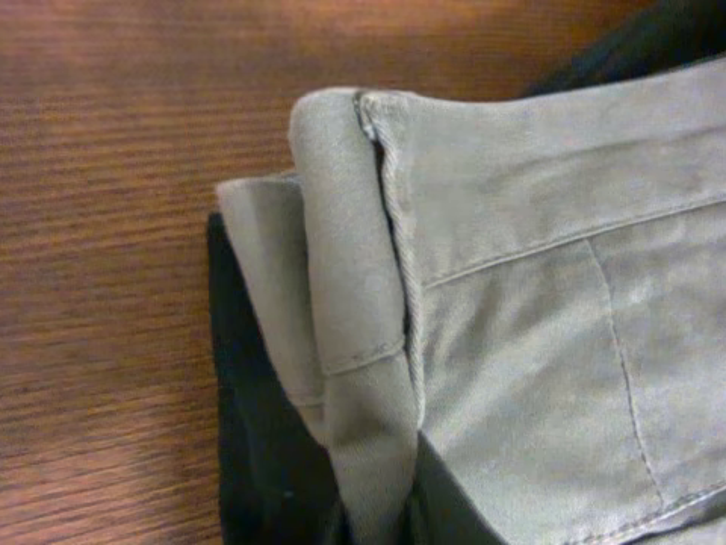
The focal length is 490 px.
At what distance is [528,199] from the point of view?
122mm

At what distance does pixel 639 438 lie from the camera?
0.12 meters

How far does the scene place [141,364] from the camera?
0.381ft

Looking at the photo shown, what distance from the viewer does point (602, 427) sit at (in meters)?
0.12

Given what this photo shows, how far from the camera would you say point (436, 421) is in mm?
112

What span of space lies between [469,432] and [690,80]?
11.0cm

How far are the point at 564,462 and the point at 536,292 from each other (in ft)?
0.14

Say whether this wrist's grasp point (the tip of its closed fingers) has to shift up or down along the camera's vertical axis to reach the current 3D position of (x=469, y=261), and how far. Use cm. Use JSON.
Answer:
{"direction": "up", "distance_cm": 3.7}

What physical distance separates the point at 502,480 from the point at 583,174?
0.08m

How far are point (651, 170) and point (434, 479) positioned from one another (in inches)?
4.07

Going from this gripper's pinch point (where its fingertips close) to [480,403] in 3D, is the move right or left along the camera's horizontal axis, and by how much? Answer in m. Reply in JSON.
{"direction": "right", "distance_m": 0.025}

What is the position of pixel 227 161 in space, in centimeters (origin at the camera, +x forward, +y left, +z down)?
(12.6, 3.5, -2.9)

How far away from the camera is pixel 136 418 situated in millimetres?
115

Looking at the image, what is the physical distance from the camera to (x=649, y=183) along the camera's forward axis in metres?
0.13

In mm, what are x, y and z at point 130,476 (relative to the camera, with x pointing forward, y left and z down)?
(114, 53, 47)

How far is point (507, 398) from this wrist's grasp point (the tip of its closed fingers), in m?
0.04

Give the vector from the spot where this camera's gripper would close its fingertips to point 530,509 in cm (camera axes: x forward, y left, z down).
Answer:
(2.4, -3.9, 2.3)

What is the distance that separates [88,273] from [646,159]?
142 millimetres

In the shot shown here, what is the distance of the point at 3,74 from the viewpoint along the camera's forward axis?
4.39 inches

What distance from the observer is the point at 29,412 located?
0.354 ft

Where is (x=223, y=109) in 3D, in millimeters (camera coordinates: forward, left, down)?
(127, 36, -42)
